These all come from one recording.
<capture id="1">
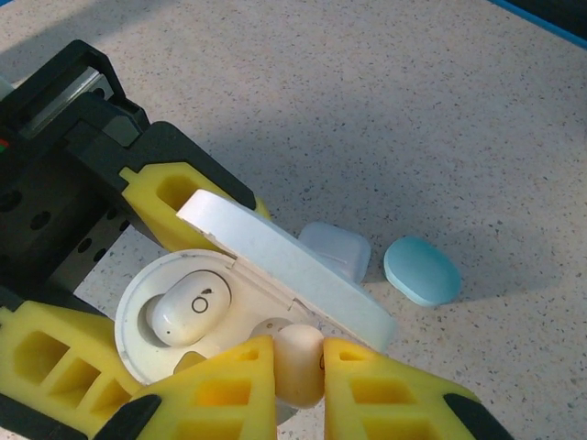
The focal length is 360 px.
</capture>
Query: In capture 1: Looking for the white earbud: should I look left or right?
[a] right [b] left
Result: [b]
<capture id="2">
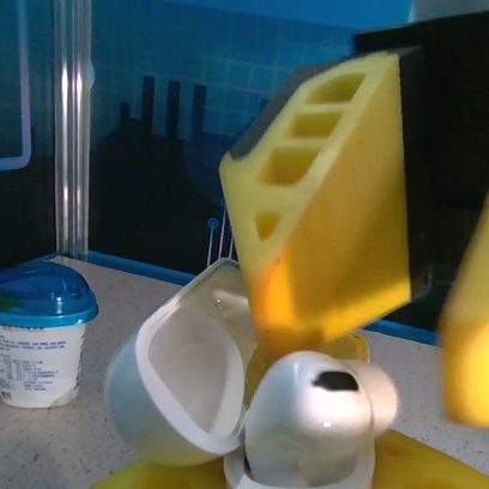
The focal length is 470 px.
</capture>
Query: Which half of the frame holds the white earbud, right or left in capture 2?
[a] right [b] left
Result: [a]
